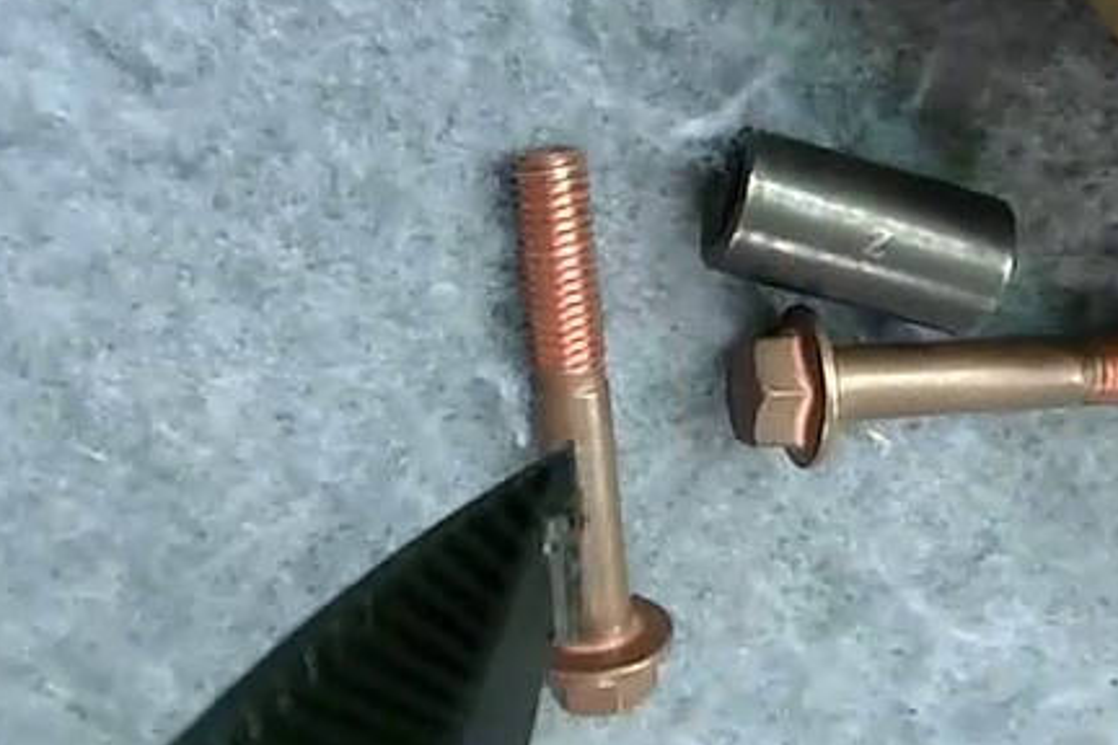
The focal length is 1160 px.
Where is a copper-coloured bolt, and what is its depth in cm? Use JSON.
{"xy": [614, 632], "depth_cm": 16.0}
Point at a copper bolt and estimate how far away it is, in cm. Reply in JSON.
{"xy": [798, 386], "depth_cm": 14.3}
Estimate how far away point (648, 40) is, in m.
0.141
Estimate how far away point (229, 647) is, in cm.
16.2
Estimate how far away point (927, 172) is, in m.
0.152
